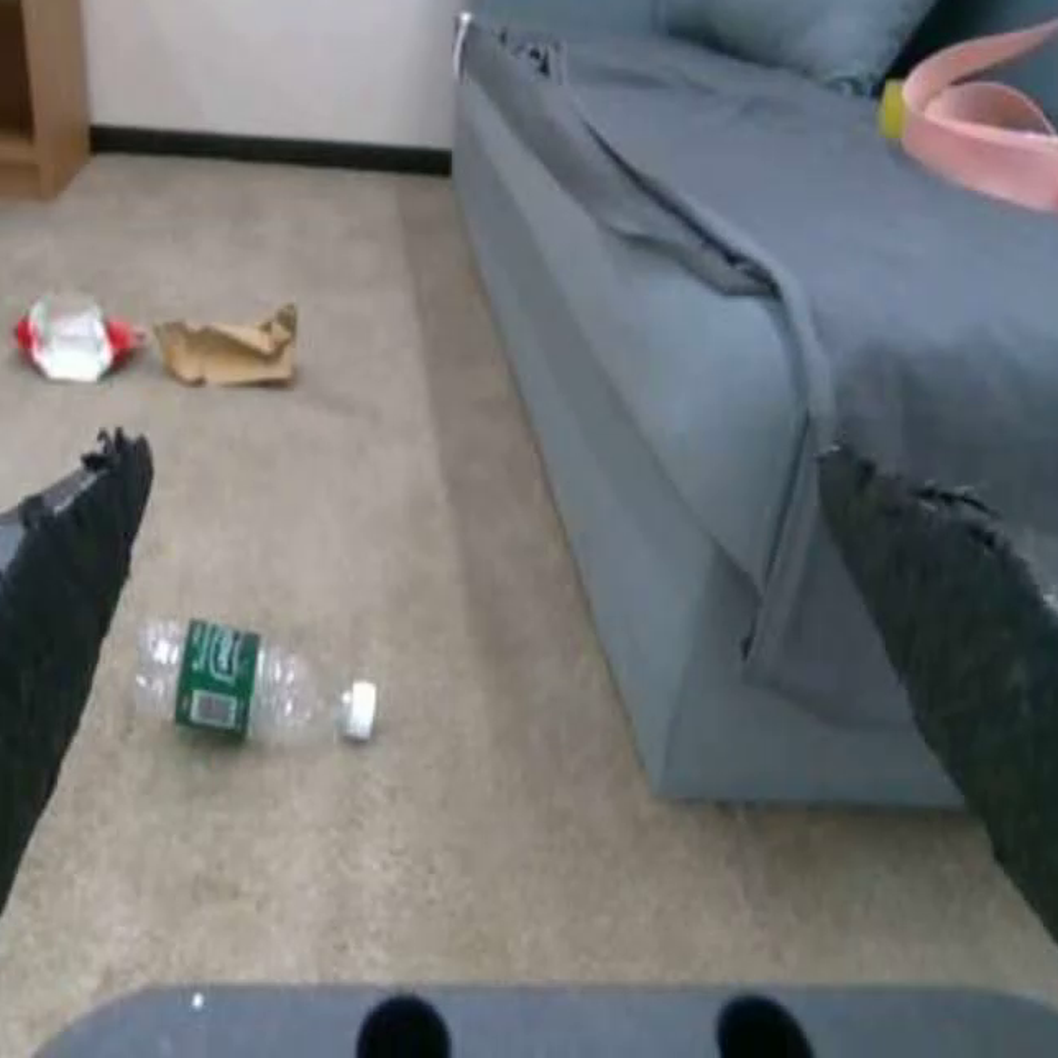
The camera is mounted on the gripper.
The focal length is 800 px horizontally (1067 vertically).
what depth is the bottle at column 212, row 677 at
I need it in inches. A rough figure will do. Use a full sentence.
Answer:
From the viewpoint of this photo, the bottle at column 212, row 677 is 22 in away.
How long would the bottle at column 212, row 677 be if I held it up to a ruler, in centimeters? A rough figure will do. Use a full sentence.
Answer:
End to end, the bottle at column 212, row 677 spans about 17 cm.
